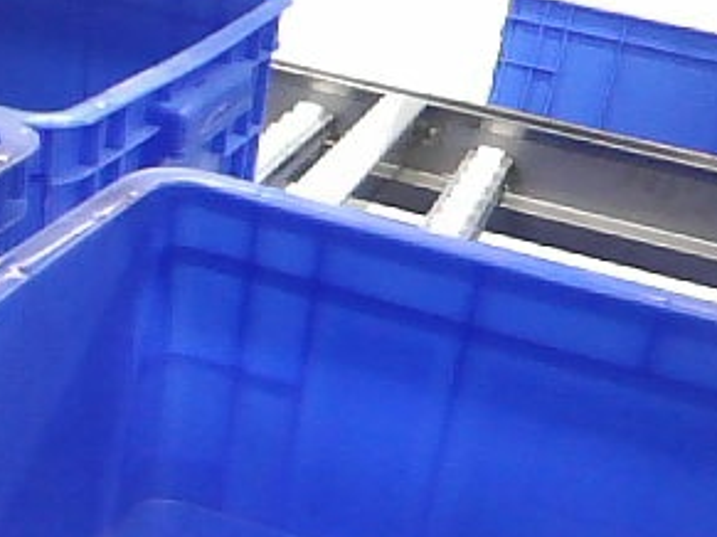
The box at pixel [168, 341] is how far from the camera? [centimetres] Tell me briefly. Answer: 49.0 cm from the camera.
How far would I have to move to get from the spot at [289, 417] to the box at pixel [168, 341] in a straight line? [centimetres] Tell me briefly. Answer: About 5.8 cm, straight-line.
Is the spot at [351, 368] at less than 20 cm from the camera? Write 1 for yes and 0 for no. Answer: 0
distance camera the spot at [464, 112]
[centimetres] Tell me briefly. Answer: Roughly 107.9 cm from the viewpoint.
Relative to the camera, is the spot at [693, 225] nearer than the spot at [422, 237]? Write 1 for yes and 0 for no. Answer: 0
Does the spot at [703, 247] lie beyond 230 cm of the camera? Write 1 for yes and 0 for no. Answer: 0
